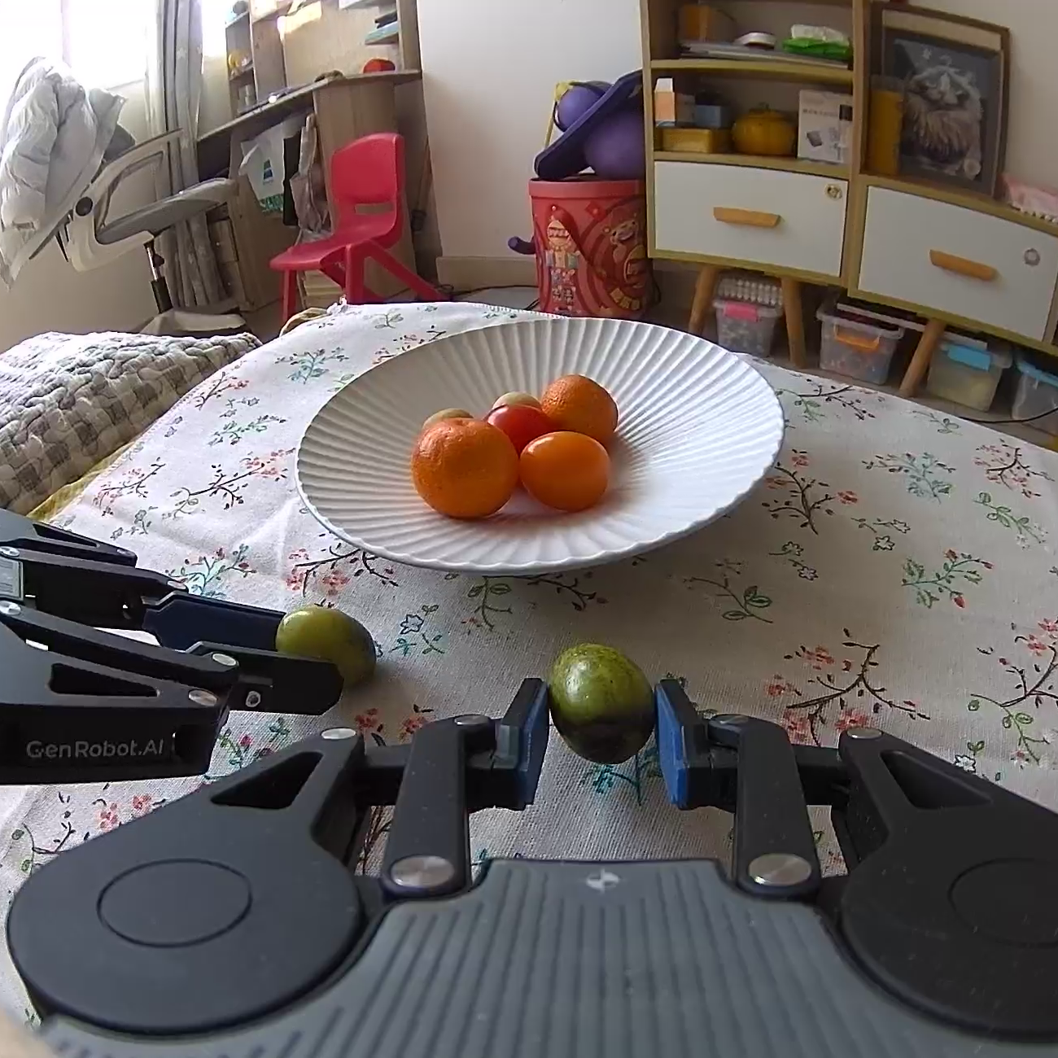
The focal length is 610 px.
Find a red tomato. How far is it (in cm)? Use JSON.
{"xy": [525, 417], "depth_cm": 25.7}
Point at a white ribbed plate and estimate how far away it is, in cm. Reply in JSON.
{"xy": [701, 424], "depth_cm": 26.3}
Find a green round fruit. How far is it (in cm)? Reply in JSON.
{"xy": [602, 699], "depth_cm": 13.2}
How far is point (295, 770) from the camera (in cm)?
7.7
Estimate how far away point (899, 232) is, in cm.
81.9
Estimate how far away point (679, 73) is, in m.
0.837
